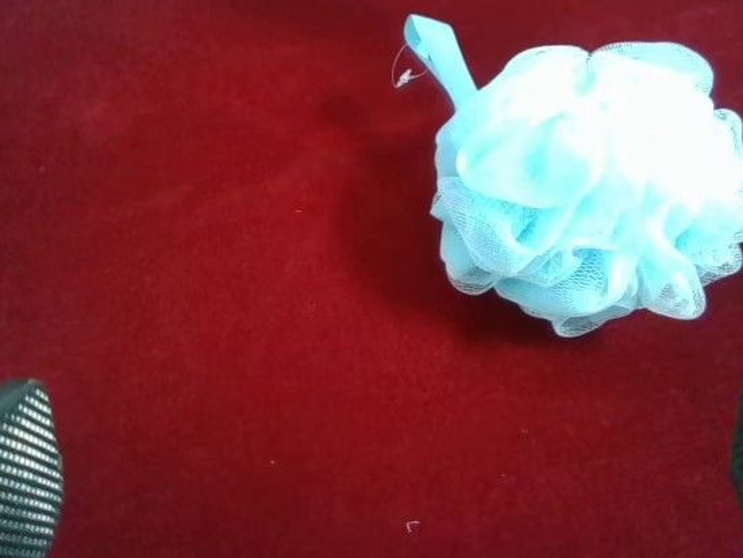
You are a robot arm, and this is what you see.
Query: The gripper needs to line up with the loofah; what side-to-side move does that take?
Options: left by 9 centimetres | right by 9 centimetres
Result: right by 9 centimetres
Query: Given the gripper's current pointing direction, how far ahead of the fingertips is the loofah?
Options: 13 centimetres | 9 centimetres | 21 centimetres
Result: 21 centimetres
